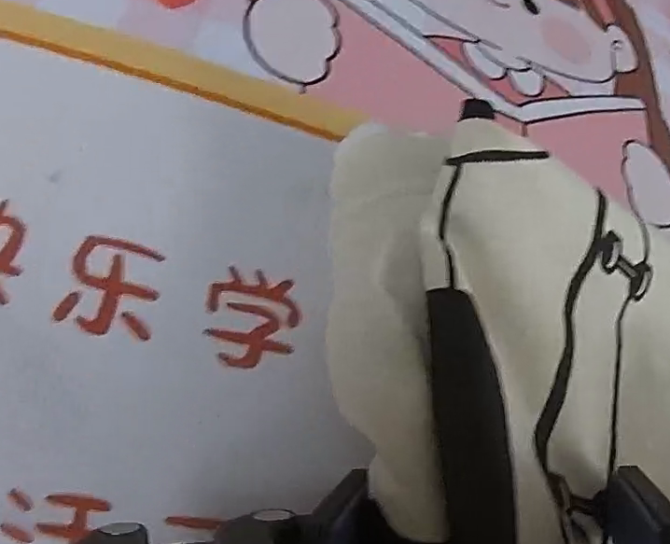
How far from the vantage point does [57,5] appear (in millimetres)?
191

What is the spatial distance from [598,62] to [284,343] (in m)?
0.21

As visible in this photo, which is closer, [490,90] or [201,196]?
[201,196]

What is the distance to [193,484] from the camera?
0.15 meters

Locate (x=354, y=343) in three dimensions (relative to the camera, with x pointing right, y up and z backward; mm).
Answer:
(4, -14, -135)

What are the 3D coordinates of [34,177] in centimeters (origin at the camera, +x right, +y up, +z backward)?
(-7.8, 2.4, -16.7)

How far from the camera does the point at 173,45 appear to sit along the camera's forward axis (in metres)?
0.20

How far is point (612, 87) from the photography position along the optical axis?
0.29m

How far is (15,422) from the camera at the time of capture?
14.1 centimetres

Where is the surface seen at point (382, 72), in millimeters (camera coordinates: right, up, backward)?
(14, 68, -232)

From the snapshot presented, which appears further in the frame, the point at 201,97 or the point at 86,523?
the point at 201,97

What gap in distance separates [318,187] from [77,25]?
0.09 m

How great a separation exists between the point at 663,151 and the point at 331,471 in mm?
218

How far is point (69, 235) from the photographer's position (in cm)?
16.5

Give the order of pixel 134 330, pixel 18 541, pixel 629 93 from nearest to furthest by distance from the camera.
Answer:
pixel 18 541, pixel 134 330, pixel 629 93

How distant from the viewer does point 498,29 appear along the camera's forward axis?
0.896 ft

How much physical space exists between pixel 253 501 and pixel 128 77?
0.395 ft

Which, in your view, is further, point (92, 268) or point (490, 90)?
point (490, 90)

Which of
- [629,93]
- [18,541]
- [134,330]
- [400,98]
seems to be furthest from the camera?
[629,93]

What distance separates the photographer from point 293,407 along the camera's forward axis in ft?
0.55

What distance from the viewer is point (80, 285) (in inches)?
6.32

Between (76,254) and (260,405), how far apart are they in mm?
58

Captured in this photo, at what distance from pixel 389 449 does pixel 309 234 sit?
7.7cm
